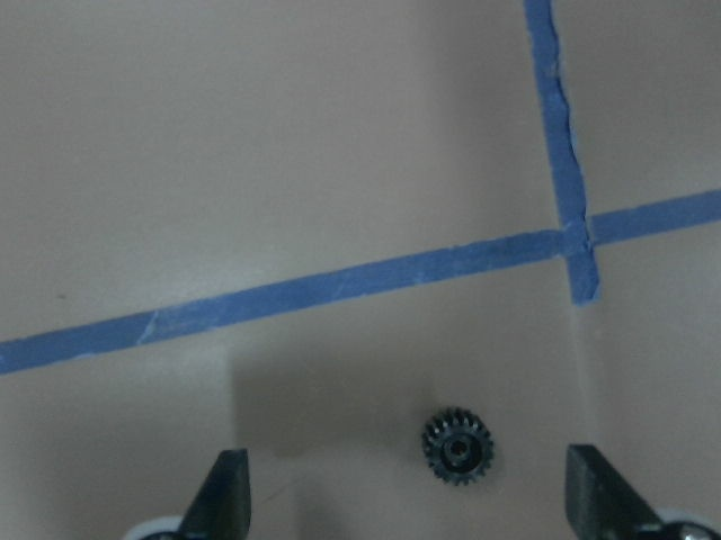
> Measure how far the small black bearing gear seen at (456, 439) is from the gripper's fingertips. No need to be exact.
2 centimetres
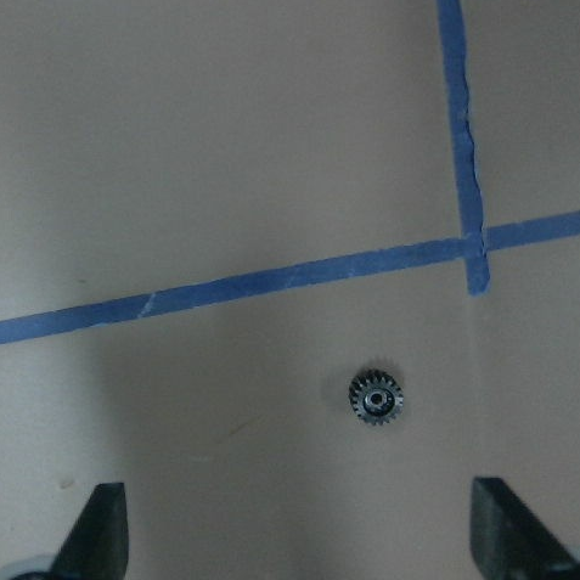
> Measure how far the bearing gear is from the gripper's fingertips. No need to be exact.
9 centimetres
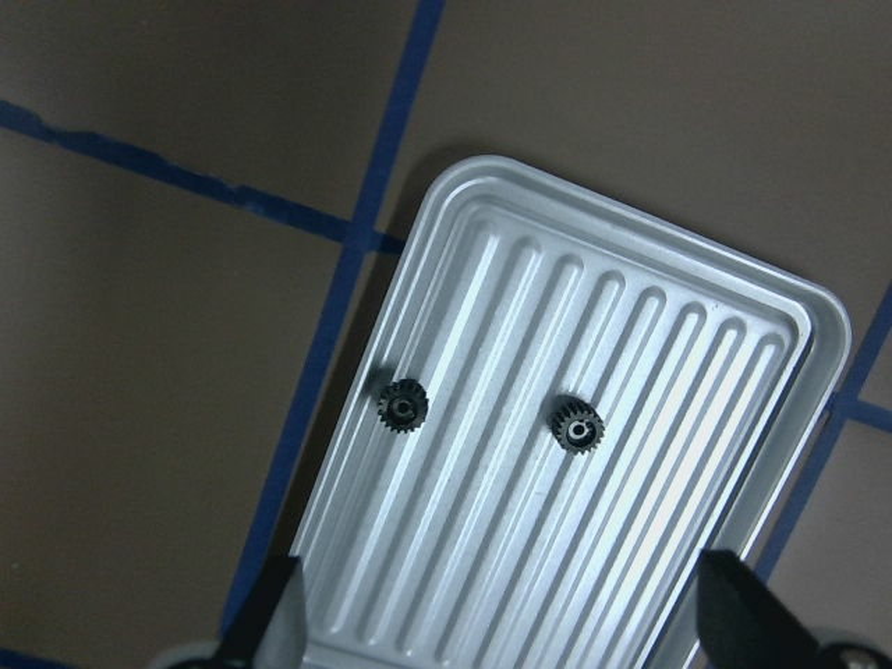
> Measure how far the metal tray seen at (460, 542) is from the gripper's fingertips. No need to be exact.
12 centimetres
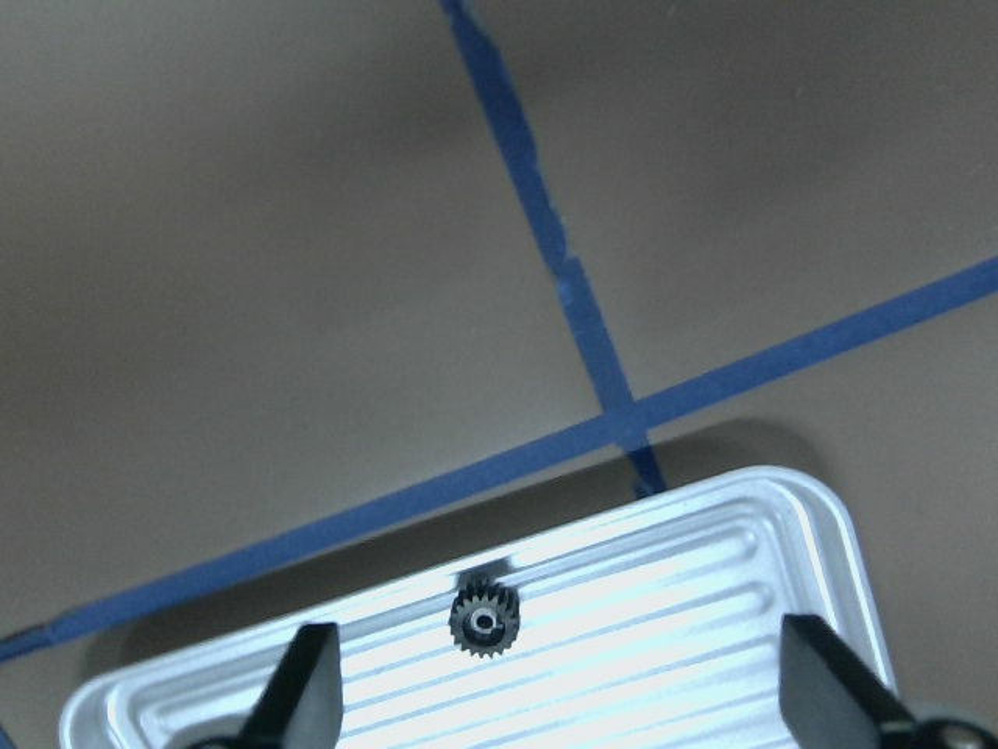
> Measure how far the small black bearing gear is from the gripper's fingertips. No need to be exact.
6 centimetres
